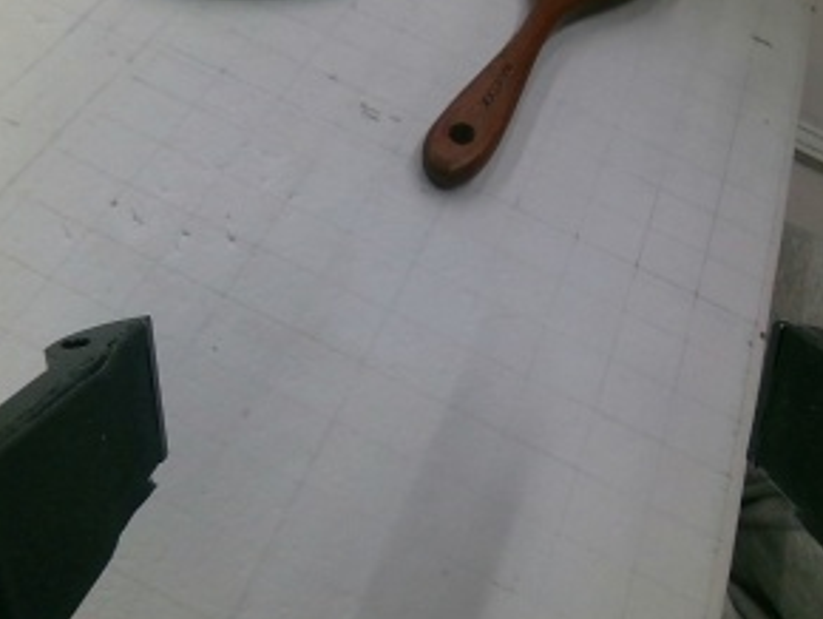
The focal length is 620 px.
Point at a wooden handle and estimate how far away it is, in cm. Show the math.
Position in the image: (464, 137)
Endpoints: (474, 79), (515, 110)
Apparent span = sqrt((515 - 474)**2 + (110 - 79)**2) = 51 px
Real span ~ 1.9 cm
Depth = focal length * real span / apparent span = 620 * 1.9 / 51 = 23.1 cm
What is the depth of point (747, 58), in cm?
28.1
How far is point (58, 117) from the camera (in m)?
0.208
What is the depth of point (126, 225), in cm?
19.5
